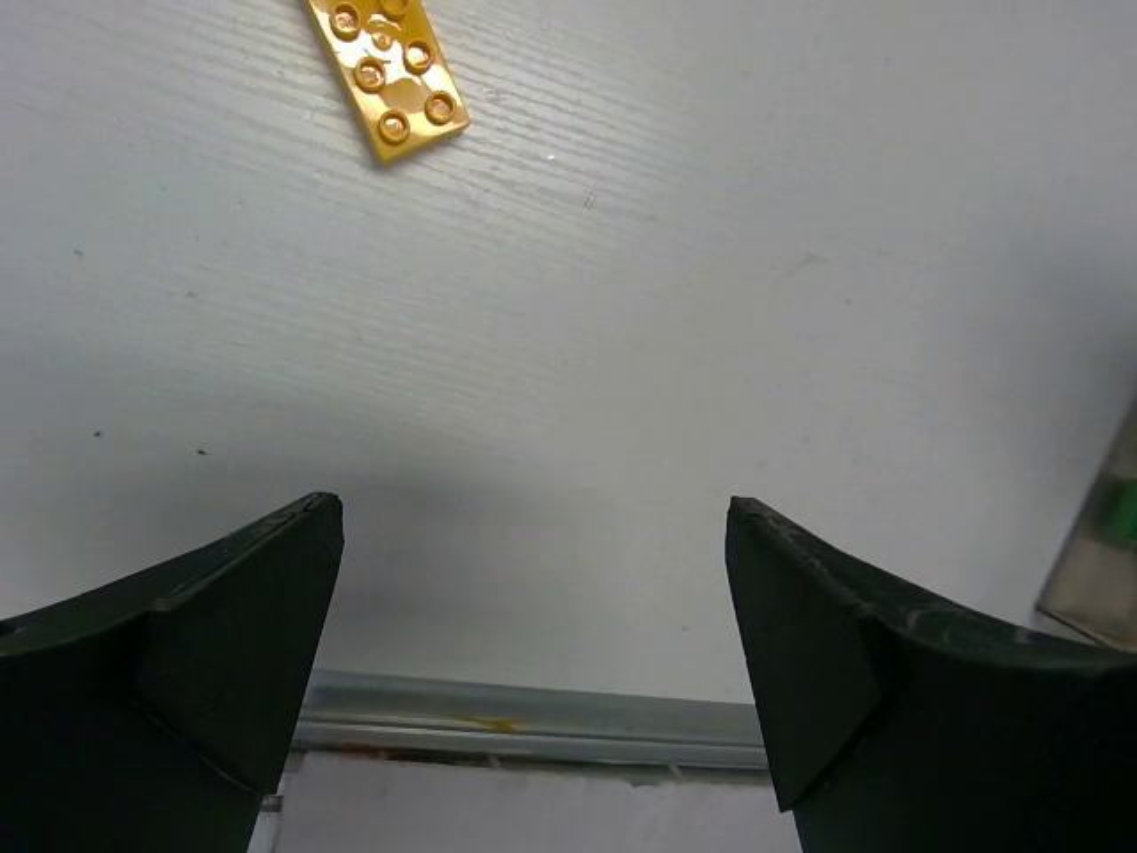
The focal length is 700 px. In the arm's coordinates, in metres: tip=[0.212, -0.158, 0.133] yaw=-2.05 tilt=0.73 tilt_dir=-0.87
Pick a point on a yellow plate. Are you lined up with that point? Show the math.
Yellow plate: pixel (384, 52)
Going straight down, the gripper lands at: (439, 411)
Offset right in the image: about -0.016 m
Offset up in the image: about 0.117 m
Image right, in the arm's axes = (cos(yaw), sin(yaw)) = (cos(-2.05), sin(-2.05)) = (-0.461, -0.887)
Image up, in the arm's axes = (-sin(yaw), cos(yaw)) = (0.887, -0.461)
Move = offset right * image right + offset up * image up = -0.016 * (-0.461, -0.887) + 0.117 * (0.887, -0.461) = (0.111, -0.040) m
Target = tip + move = (0.212, -0.158) + (0.111, -0.040) = (0.323, -0.198) m
Length of the move = sqrt(0.111^2 + (-0.040)^2) = 0.118 m
Lined up (within 0.02 m)? 0.118 >= 0.02, so no
